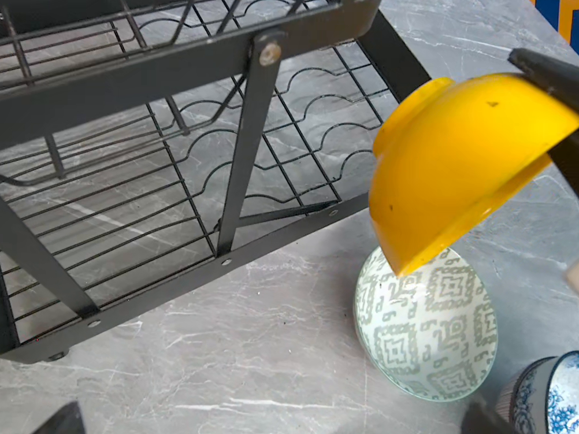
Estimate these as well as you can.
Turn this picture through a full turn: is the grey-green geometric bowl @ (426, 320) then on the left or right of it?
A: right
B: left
A
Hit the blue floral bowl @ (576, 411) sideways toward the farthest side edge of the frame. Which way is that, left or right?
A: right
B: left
B
